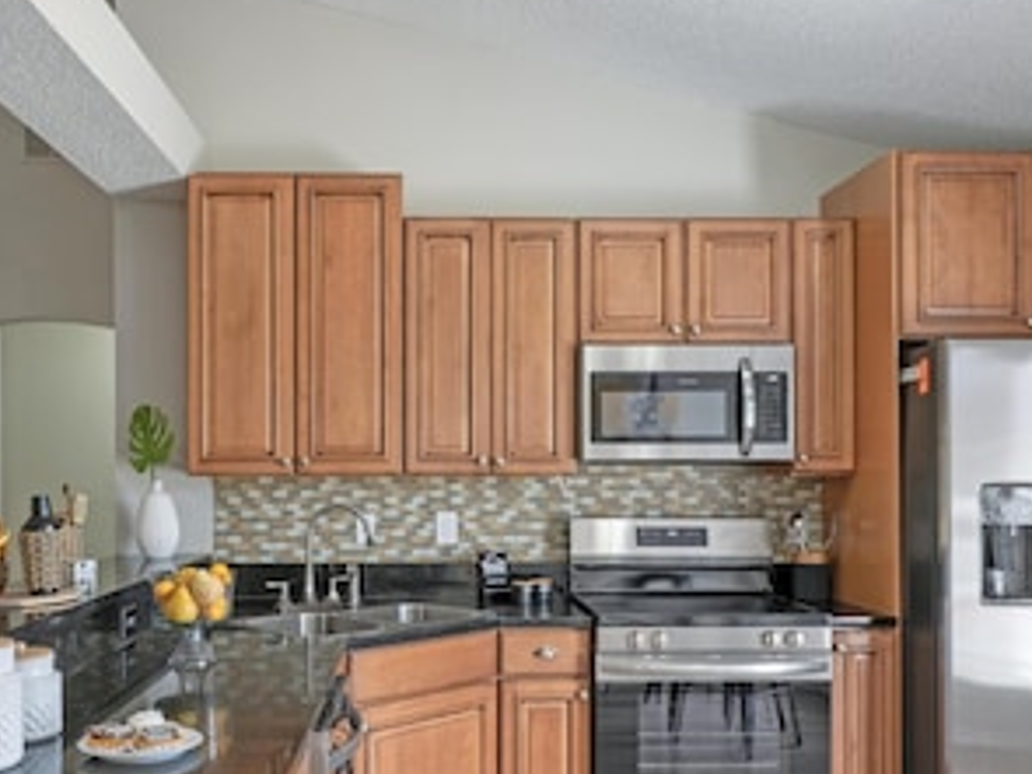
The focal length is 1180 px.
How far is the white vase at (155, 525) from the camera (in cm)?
408.2
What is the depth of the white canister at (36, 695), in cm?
211.1
